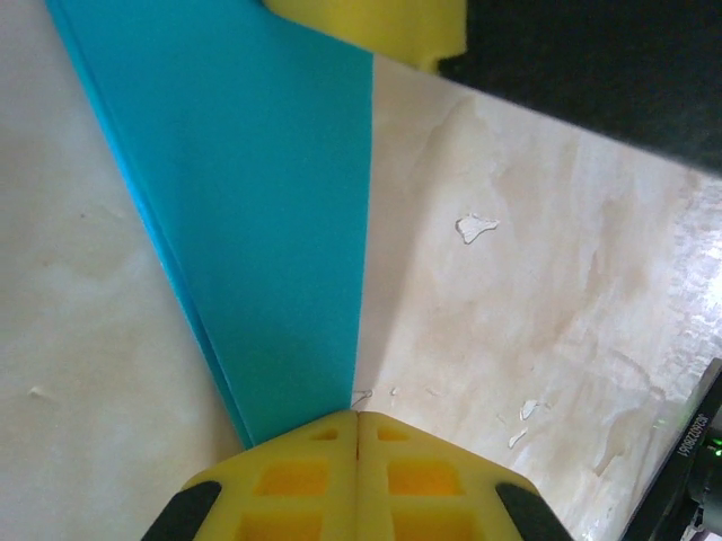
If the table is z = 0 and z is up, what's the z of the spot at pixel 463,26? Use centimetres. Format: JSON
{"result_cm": 3.8}
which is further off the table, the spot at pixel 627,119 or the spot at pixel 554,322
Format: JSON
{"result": "spot at pixel 627,119"}
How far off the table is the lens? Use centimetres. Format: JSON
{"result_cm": 6.7}
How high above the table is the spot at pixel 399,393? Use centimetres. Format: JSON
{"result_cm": 0.0}
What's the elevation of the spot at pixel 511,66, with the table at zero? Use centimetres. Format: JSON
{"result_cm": 4.1}
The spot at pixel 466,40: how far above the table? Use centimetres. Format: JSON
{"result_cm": 3.8}
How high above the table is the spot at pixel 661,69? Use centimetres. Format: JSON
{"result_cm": 5.2}
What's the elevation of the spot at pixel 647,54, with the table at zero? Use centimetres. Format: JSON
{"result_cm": 5.1}
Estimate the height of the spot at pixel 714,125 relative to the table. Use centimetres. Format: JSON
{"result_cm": 5.5}
